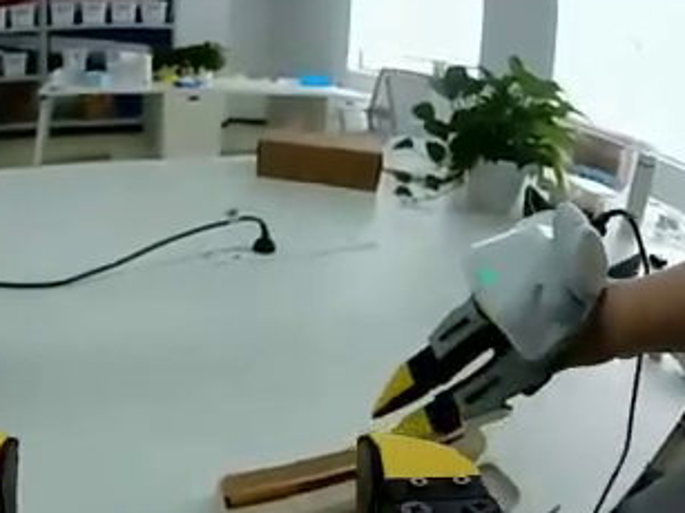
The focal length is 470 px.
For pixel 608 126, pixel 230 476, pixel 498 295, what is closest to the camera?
pixel 498 295

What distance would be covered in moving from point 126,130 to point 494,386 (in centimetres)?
501.8

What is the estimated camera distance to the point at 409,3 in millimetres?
3765

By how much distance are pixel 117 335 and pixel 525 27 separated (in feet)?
10.41

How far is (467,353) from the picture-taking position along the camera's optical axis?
0.32 m

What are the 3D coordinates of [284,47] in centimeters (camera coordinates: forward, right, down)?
(566.9, -64.9, -268.3)

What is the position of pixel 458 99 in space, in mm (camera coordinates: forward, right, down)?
(1003, 275, -340)

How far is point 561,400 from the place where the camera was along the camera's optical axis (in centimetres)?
46.7

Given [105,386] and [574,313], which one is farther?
[105,386]

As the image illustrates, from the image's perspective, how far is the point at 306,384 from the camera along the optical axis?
452 mm

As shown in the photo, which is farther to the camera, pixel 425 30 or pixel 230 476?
pixel 425 30

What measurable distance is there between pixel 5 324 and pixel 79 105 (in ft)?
15.67

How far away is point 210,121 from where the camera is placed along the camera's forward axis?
3157mm

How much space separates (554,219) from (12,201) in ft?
3.01

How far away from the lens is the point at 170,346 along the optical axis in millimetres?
468

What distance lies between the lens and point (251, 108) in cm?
461.7

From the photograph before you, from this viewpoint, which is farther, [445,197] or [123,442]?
[445,197]

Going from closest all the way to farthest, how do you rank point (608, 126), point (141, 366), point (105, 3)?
point (141, 366), point (608, 126), point (105, 3)

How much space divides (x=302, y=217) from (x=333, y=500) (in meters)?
0.58

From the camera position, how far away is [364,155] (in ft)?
3.32

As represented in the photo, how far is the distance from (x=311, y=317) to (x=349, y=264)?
0.16m

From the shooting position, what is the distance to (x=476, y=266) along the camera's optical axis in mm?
257

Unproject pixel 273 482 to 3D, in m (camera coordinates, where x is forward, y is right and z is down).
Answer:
(0.329, -0.043, 0.173)
